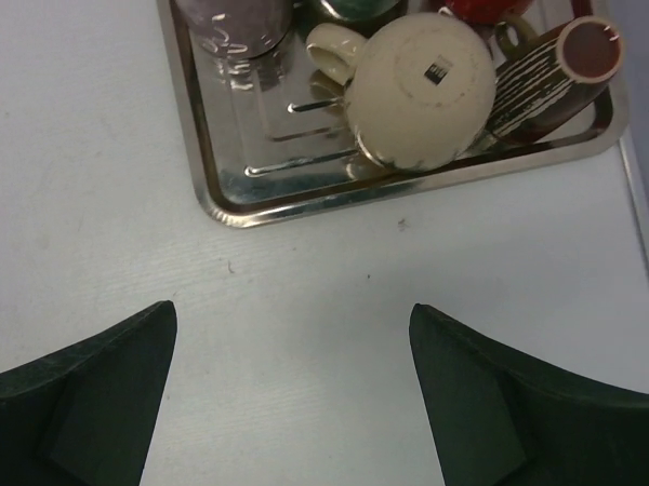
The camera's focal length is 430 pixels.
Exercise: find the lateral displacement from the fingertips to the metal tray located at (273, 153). 1.9 centimetres to the left
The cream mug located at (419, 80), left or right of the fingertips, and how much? 7.4 centimetres to the right
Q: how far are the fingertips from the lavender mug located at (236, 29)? approximately 24.5 centimetres
